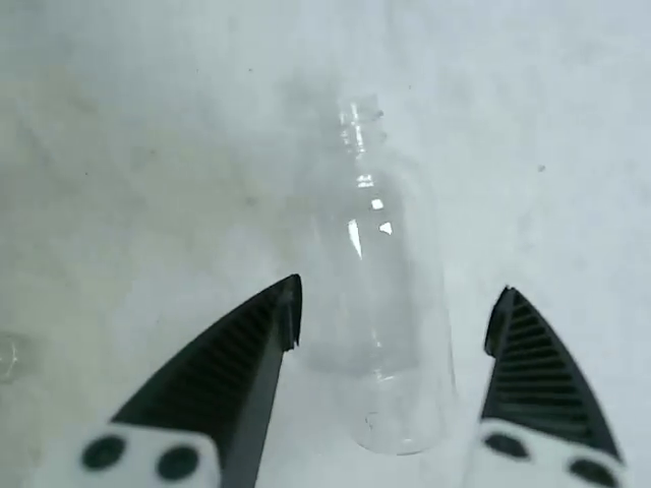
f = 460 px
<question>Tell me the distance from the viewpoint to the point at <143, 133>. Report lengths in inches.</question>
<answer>about 6.6 inches</answer>
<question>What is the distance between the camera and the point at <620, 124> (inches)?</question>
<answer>about 6.3 inches</answer>
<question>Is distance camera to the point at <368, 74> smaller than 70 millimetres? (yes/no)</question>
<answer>no</answer>
